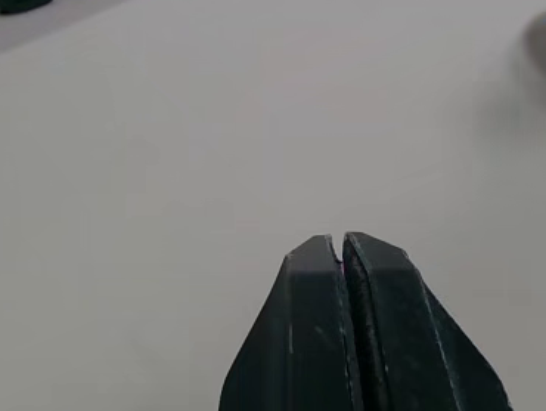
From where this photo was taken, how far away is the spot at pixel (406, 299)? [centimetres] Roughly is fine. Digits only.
7

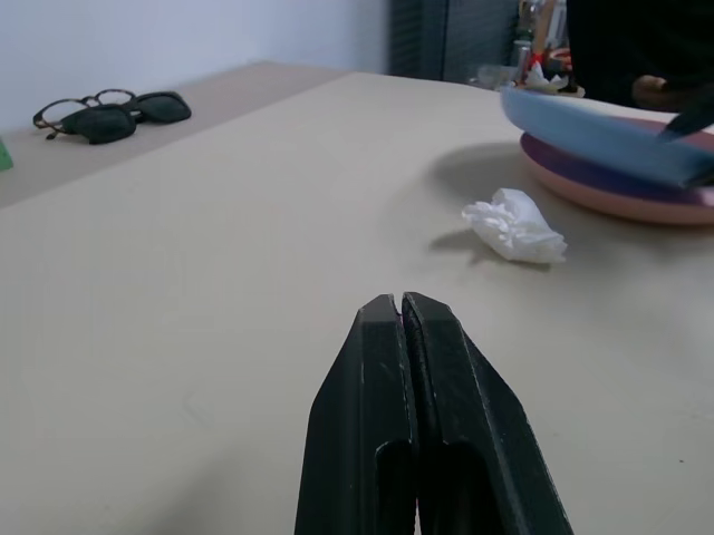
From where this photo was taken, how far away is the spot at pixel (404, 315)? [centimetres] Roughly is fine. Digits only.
8

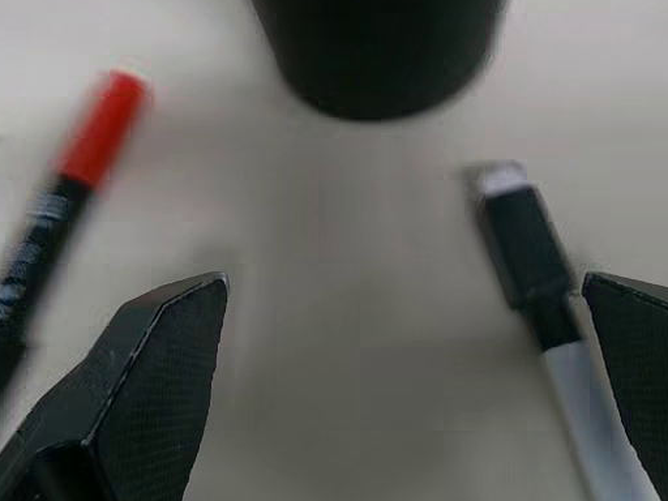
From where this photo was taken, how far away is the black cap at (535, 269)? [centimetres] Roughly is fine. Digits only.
11

